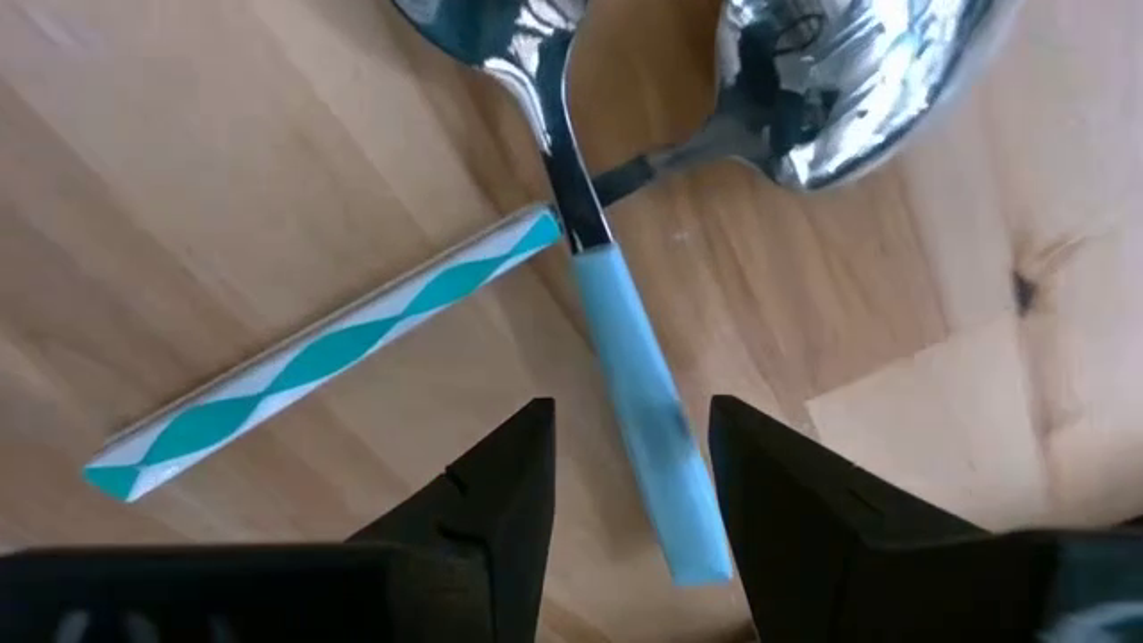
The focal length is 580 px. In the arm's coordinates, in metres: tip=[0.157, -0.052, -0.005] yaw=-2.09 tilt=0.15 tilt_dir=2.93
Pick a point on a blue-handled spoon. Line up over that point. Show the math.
Blue-handled spoon: pixel (615, 358)
Spot straight below the gripper: (635, 409)
Offset right in the picture ≈ -0.004 m
Offset up in the picture ≈ 0.011 m
Picture right, in the arm's axes = (cos(yaw), sin(yaw)) = (cos(-2.09), sin(-2.09)) = (-0.496, -0.868)
Picture up, in the arm's axes = (-sin(yaw), cos(yaw)) = (0.868, -0.496)
Move = offset right · picture right + offset up · picture up = -0.004 · (-0.496, -0.868) + 0.011 · (0.868, -0.496) = (0.012, -0.002) m
Goal = tip + move = (0.157, -0.052) + (0.012, -0.002) = (0.169, -0.054) m
Length of the move = √(0.012² + (-0.002)²) = 0.012 m
Lined up before the move (within 0.02 m)? 0.012 < 0.02, so yes
